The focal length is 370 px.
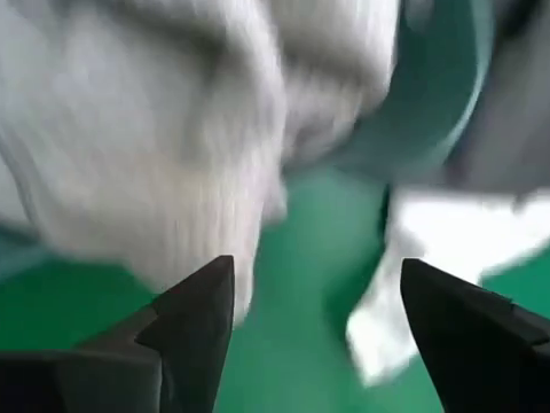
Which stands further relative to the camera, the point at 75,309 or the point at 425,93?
the point at 75,309

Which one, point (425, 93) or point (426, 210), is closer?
point (425, 93)

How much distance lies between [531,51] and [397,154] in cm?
11.6

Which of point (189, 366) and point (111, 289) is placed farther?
point (111, 289)

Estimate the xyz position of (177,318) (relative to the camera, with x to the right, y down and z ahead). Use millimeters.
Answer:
(-18, 20, 67)

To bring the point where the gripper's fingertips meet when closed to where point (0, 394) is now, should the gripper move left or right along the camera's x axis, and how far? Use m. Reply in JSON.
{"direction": "left", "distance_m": 0.040}

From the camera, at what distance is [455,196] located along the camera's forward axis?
0.809 feet

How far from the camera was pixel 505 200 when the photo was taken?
249 millimetres

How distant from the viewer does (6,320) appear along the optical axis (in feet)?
0.763

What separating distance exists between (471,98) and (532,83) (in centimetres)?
10.2

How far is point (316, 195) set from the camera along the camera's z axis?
26.5 centimetres

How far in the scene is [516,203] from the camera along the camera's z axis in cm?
25.8

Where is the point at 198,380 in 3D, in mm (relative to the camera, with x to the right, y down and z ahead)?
(-15, 35, 75)

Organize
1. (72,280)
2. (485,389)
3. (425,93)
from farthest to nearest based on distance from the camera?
1. (72,280)
2. (425,93)
3. (485,389)

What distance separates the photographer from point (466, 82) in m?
0.153

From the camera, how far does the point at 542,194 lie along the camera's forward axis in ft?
0.804

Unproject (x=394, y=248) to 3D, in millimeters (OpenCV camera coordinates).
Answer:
(86, 30, 265)

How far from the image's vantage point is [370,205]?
269mm

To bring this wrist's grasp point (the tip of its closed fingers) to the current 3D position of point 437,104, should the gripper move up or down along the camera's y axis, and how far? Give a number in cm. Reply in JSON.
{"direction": "up", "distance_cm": 6.5}

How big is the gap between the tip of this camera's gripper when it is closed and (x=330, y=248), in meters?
0.165

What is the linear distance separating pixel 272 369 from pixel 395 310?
10.3 cm

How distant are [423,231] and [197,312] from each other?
0.711ft

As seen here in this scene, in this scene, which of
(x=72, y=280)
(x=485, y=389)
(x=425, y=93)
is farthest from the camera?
(x=72, y=280)

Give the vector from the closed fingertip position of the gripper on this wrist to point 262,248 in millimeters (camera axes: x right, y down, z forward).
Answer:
(-22, 11, 158)

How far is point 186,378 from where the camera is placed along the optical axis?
6.7 centimetres

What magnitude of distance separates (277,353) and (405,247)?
0.406 feet
